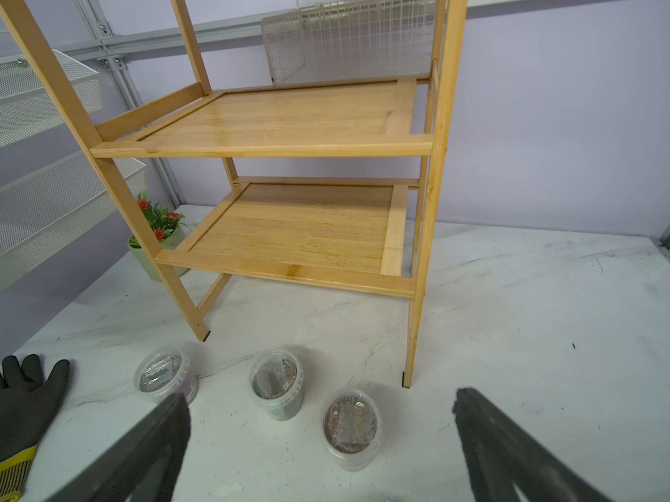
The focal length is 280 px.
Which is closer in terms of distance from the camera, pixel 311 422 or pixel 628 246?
pixel 311 422

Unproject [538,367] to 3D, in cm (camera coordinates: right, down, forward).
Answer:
(27.7, 14.9, 40.6)

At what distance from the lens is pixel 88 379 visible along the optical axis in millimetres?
442

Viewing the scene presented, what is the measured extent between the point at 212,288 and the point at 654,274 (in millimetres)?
754

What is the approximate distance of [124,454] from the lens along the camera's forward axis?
66 millimetres

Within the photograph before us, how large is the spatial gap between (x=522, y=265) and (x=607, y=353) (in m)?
0.171

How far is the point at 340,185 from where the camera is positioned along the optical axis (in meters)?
0.465

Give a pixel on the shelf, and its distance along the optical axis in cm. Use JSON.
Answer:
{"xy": [292, 117], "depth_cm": 28.5}

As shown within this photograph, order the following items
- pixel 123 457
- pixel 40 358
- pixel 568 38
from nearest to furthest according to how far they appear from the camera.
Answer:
pixel 123 457 < pixel 568 38 < pixel 40 358

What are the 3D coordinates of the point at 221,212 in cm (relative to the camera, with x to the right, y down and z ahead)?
(-18.2, -5.8, 43.9)

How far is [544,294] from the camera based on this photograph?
0.493 metres

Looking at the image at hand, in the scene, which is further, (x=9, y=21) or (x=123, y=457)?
(x=9, y=21)

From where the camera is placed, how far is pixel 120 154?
26.5cm

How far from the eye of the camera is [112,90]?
64.9 cm

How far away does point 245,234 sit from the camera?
15.52 inches

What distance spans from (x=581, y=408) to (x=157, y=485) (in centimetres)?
46.8

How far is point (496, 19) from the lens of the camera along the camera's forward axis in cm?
45.1

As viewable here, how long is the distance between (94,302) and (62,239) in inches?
6.10
